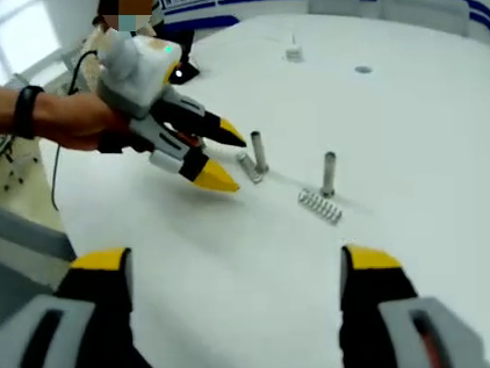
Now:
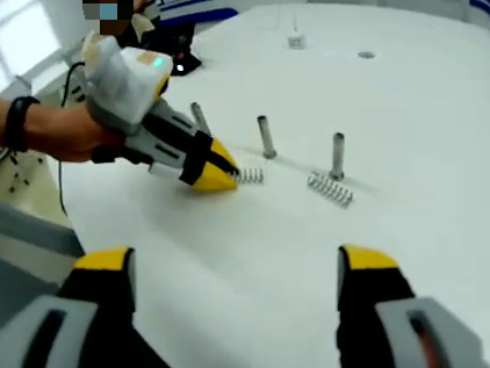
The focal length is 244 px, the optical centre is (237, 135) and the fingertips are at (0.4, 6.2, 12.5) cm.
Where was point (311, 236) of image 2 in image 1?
[304, 248]
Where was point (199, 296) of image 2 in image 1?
[194, 301]
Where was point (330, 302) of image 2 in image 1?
[330, 304]
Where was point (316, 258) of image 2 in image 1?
[308, 269]
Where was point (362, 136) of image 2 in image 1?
[355, 153]
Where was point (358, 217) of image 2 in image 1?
[347, 233]
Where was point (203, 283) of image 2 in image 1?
[200, 289]
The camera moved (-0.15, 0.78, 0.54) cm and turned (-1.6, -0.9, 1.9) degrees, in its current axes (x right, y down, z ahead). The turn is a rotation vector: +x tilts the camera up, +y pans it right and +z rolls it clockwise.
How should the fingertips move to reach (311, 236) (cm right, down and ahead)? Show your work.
In image 1: (304, 248)
Lens distortion: too large to triangulate
Depth by eye ≈ 20.6 cm
Right of the camera ≈ 6.9 cm
Down from the camera ≈ 9.4 cm
Offset = (right, down, depth) - fingertips = (6.9, 9.4, 20.6) - (0.4, 6.2, 12.5) = (6.5, 3.2, 8.1) cm
Would the fingertips close on that exact spot? no
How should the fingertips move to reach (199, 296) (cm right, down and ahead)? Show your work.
In image 1: (194, 301)
Lens distortion: too large to triangulate
Depth by eye ≈ 18.3 cm
Right of the camera ≈ -3.4 cm
Down from the camera ≈ 14.5 cm
Offset = (right, down, depth) - fingertips = (-3.4, 14.5, 18.3) - (0.4, 6.2, 12.5) = (-3.8, 8.3, 5.8) cm
Would the fingertips close on that exact spot? no
